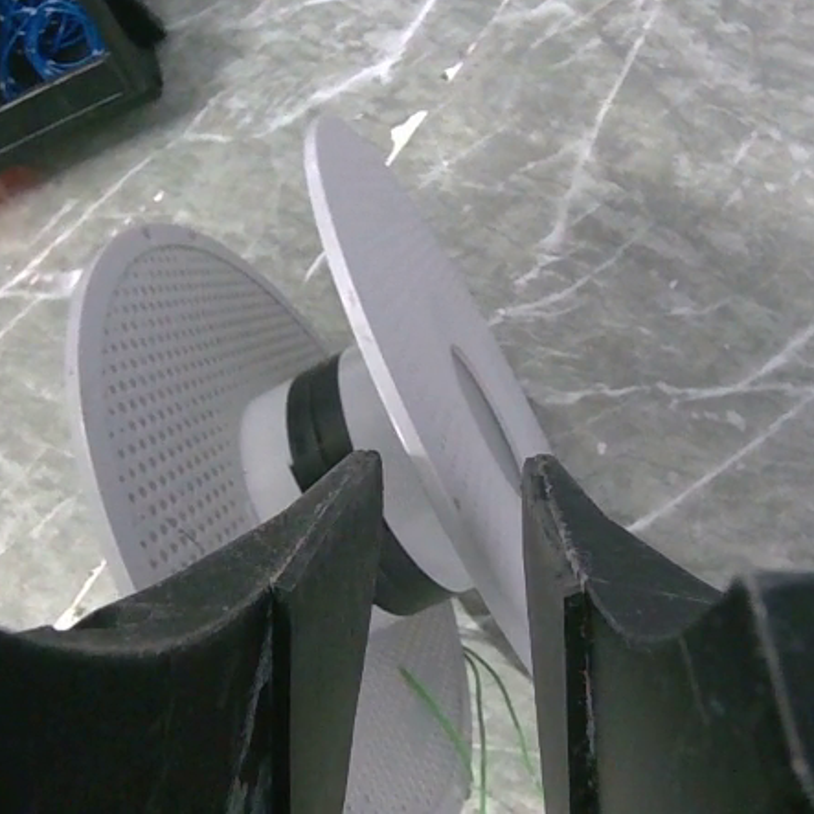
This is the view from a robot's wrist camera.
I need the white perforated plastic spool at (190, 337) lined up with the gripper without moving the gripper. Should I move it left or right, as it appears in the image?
right

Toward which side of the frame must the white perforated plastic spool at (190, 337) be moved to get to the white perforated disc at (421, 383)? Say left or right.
right

